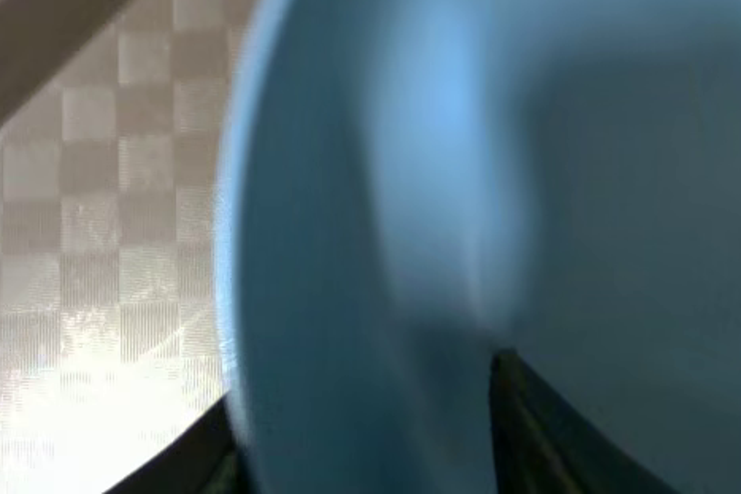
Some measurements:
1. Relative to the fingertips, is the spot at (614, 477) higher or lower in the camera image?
Lower
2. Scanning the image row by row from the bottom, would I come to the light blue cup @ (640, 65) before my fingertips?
No
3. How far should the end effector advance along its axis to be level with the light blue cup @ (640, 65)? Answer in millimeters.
48 mm
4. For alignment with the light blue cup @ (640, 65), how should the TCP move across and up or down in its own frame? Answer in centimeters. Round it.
Right 6 cm; up 5 cm
